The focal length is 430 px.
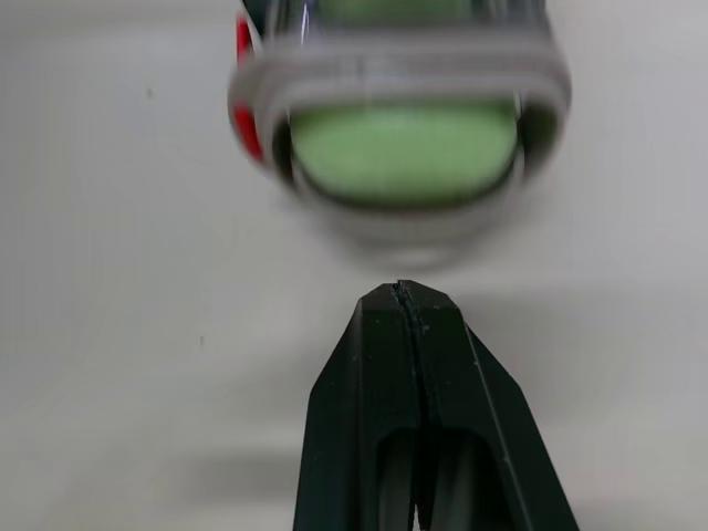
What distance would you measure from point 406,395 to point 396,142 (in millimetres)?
62

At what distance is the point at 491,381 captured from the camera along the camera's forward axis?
0.063 m

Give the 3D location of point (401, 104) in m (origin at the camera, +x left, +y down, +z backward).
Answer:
(-0.010, -0.037, -0.098)

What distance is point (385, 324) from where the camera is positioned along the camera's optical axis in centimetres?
7.1

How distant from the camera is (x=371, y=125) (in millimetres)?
100

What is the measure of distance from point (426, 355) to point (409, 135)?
56 mm

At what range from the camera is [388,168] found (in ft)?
0.339

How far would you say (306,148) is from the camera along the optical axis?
0.105 metres

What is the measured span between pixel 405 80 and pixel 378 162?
1.9 cm

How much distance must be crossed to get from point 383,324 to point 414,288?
0.063 ft

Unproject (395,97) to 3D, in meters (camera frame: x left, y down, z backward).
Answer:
(-0.009, -0.038, -0.097)

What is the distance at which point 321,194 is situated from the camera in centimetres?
11.1

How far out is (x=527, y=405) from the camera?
0.061m

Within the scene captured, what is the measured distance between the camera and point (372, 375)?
0.063m

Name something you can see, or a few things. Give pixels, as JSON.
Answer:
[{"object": "green soap", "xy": [404, 152]}]
